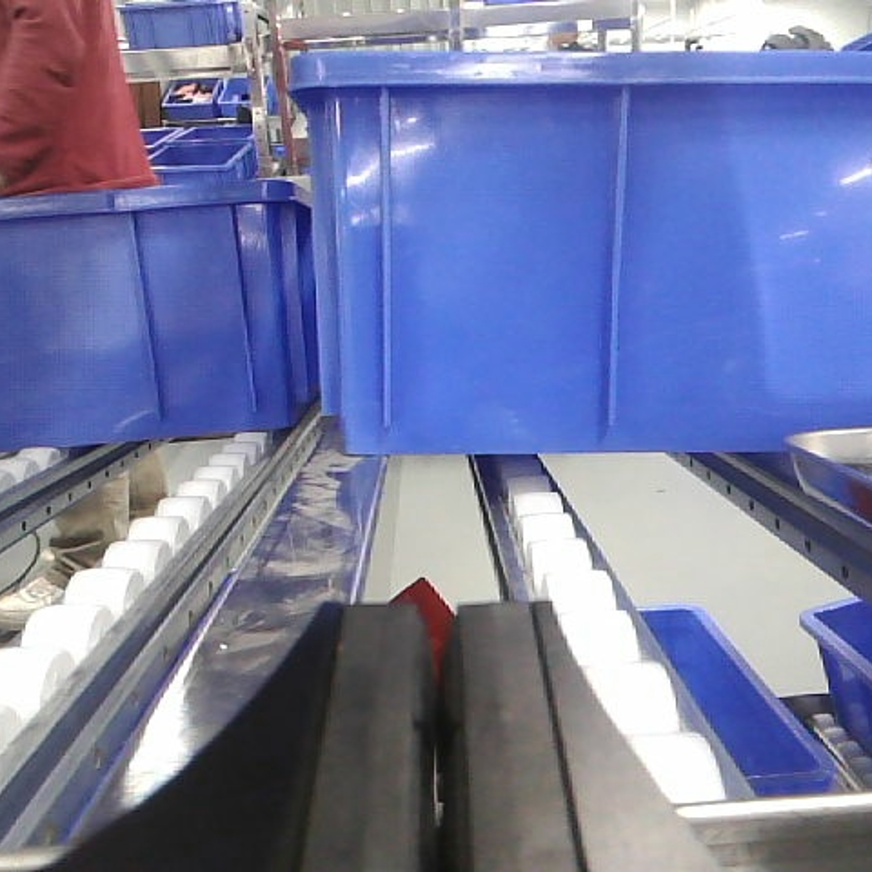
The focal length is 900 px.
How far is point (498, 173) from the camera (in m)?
0.386
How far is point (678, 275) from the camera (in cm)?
40.4
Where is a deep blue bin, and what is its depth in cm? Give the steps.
Position in the image: (673, 249)
Endpoints: (659, 53), (659, 449)
Size in pixels = 449 - 53 = 396 px
Real size: about 17.6 cm
Distance = focal length * real size / size in pixels = 900 * 17.6 / 396 = 40.0 cm
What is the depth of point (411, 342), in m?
0.408
